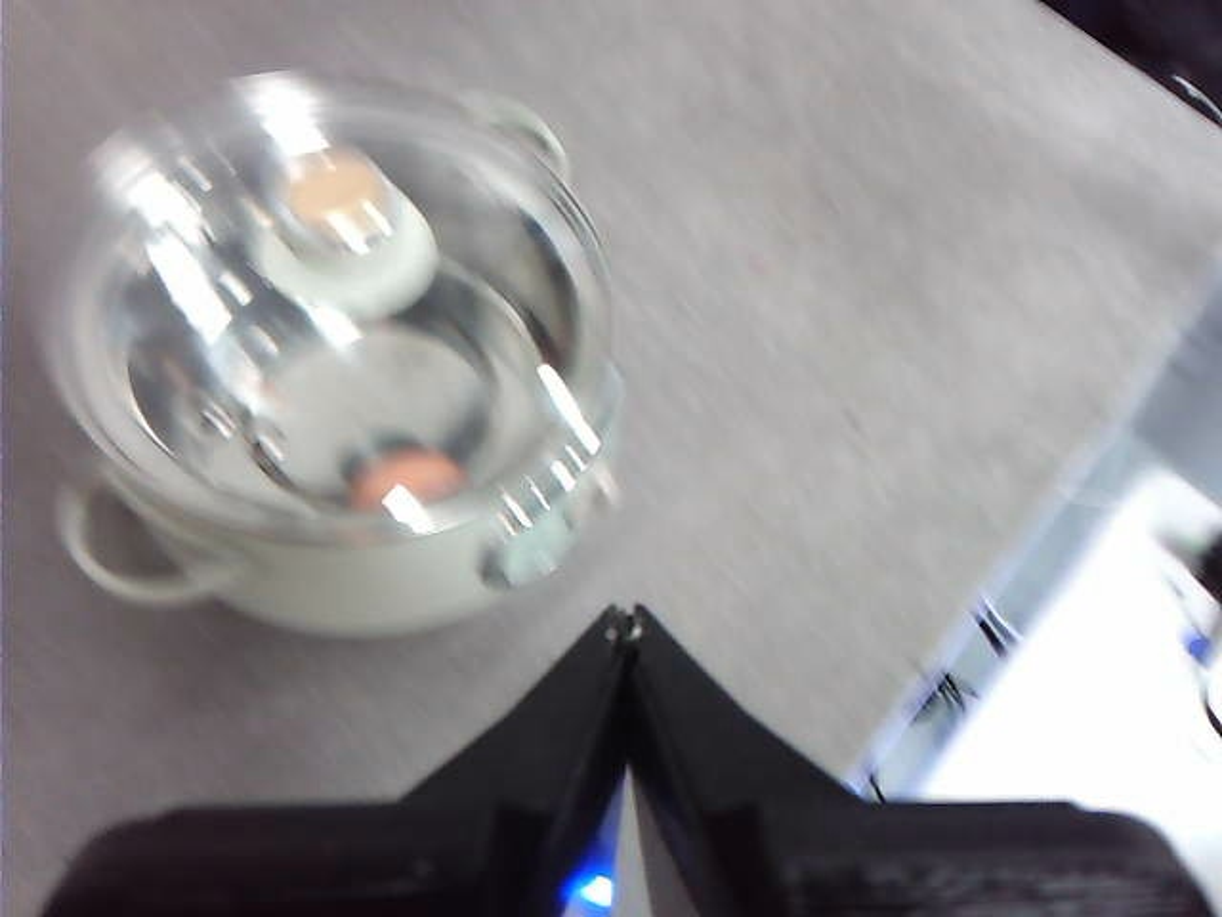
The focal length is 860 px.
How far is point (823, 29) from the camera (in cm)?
76.2
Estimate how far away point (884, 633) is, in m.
0.509
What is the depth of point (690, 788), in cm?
8.1
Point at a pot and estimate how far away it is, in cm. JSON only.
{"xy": [344, 575], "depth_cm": 36.4}
